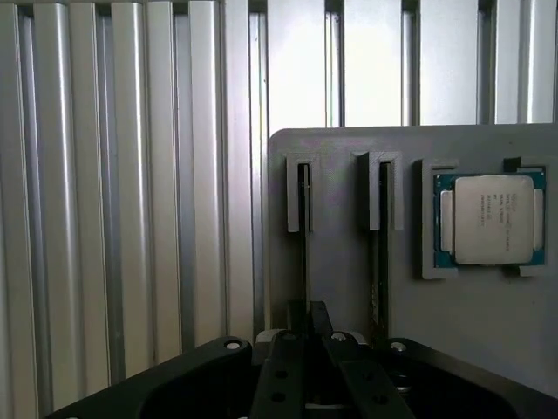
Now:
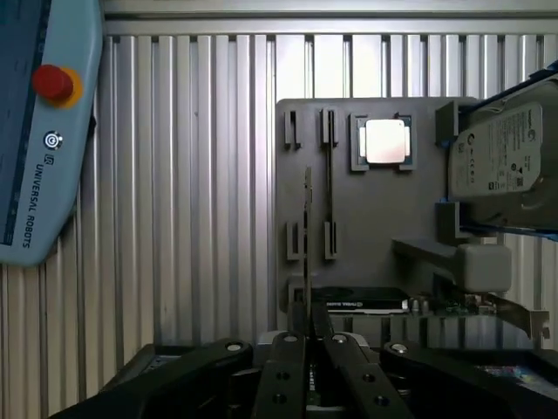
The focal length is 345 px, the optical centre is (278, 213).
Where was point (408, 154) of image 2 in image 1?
[538, 245]
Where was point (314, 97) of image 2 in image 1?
[344, 121]
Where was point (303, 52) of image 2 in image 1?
[323, 31]
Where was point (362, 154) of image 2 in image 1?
[445, 248]
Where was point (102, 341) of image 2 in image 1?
out of view
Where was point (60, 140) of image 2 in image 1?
out of view
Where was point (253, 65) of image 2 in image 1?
[222, 61]
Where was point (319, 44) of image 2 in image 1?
[354, 16]
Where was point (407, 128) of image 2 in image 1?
[538, 193]
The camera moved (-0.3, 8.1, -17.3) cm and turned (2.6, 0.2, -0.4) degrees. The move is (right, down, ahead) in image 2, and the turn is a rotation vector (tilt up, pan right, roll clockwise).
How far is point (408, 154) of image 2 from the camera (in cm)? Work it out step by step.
Match in image 1: (538, 245)
Lens distortion: small
Corrected for the turn = (538, 245) rotated by (-2.6, -0.2, 0.4) degrees = (537, 263)
Disparity in x = 537 - 408 = 129 px
Pixels from centre = 537 - 278 = 259 px
Depth = (focal length × move right - pixels from centre × move ahead) / disparity = (345 × (-0.3) - 259 × (-17.3)) / 129 = (-103.5 - (-4480.7)) / 129 = 4377.2 / 129 = 33.9 cm
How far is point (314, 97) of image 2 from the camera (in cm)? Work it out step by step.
Match in image 1: (344, 121)
Lens distortion: small
Corrected for the turn = (344, 121) rotated by (-2.6, -0.2, 0.4) degrees = (343, 138)
Disparity in y = 138 - 97 = 41 px
Pixels from centre = 138 - 213 = -75 px
Depth = (focal length × move down - pixels from centre × move ahead) / disparity = (345 × 8.1 - (-75) × (-17.3)) / 41 = (2794.5 - 1297.5) / 41 = 1497 / 41 = 36.5 cm
